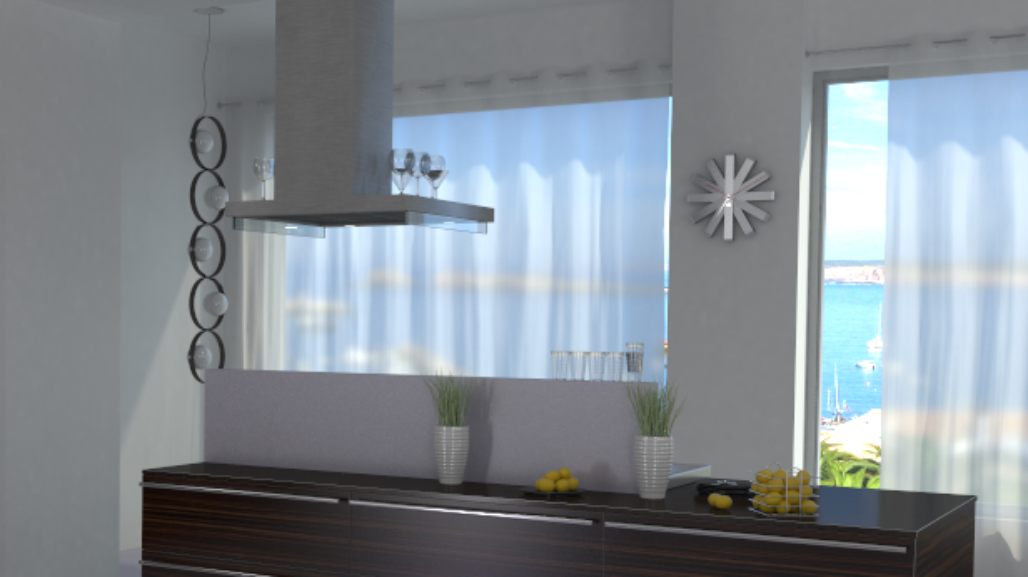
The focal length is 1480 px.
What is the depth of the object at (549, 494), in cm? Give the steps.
Edge pixels: (521, 492), (583, 496)
True size ≈ 24.5 cm
Size in pixels = √((583 − 521)² + (496 − 492)²) = 62 px
Distance from the camera = focal length × true size / size in pixels = 1480 × 24.5 / 62 = 584.8 cm
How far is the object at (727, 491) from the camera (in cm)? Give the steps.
Edge pixels: (696, 491), (751, 491)
True size ≈ 22.1 cm
Size in pixels = 751 − 696 = 55 px
Distance from the camera = focal length × true size / size in pixels = 1480 × 22.1 / 55 = 594.7 cm
